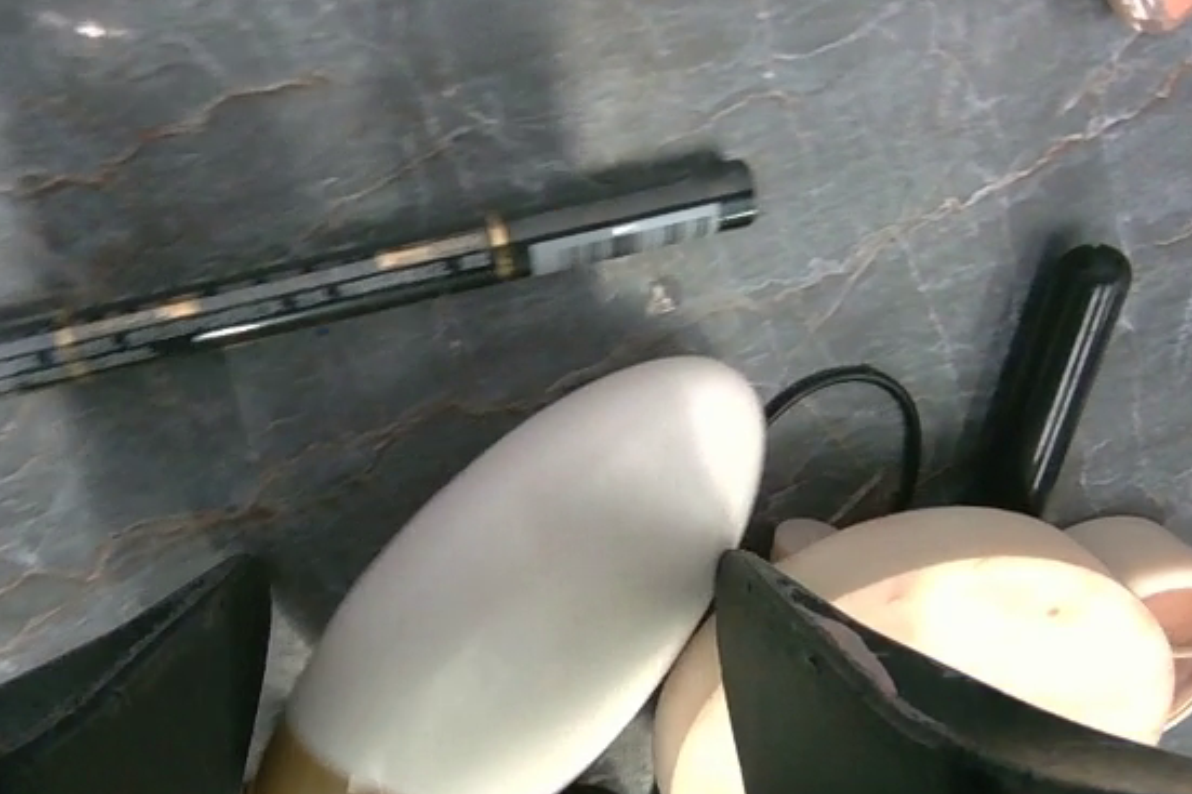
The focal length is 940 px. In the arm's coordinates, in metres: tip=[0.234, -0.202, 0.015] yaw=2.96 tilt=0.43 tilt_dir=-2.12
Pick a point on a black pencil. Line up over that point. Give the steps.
Black pencil: pixel (217, 308)
Going straight down, the gripper lands at: (487, 574)
Error right in the image: about -0.035 m
Error up in the image: about 0.046 m
Image right, in the arm's axes = (cos(yaw), sin(yaw)) = (cos(2.96), sin(2.96)) = (-0.984, 0.181)
Image up, in the arm's axes = (-sin(yaw), cos(yaw)) = (-0.181, -0.984)
Move = error right * image right + error up * image up = -0.035 * (-0.984, 0.181) + 0.046 * (-0.181, -0.984) = (0.026, -0.052) m
New position = tip + move = (0.234, -0.202) + (0.026, -0.052) = (0.260, -0.254) m
Distance to move = sqrt(0.026^2 + (-0.052)^2) = 0.058 m
Already lined up (within 0.02 m)? 0.058 >= 0.02, so no
